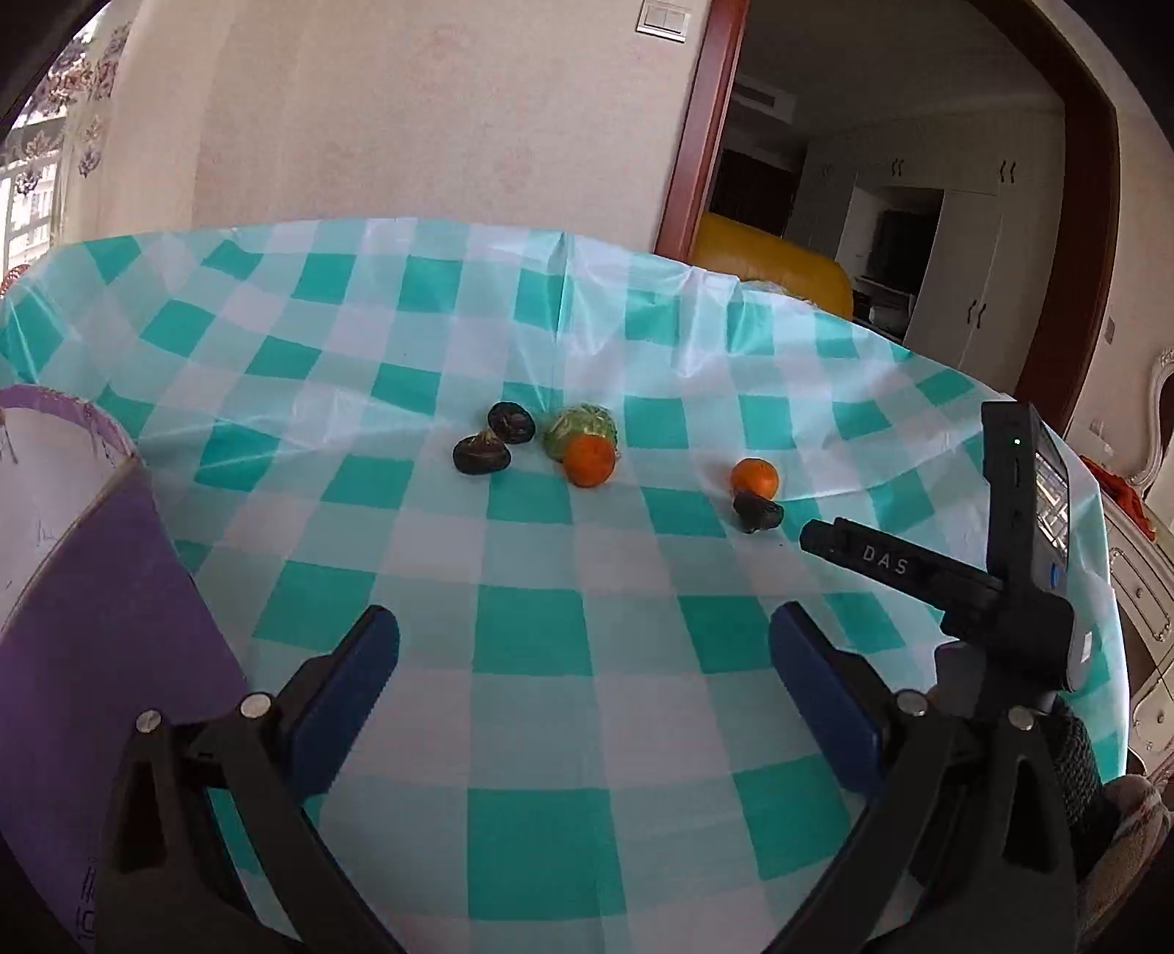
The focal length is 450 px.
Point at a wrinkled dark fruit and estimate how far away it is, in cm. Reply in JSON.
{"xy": [511, 422], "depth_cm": 36.4}
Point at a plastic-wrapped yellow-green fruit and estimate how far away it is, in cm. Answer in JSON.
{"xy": [585, 419], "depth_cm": 35.8}
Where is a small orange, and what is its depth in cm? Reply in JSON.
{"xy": [588, 455], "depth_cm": 32.4}
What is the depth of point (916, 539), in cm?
32.6
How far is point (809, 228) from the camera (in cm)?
295.1
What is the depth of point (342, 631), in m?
0.192
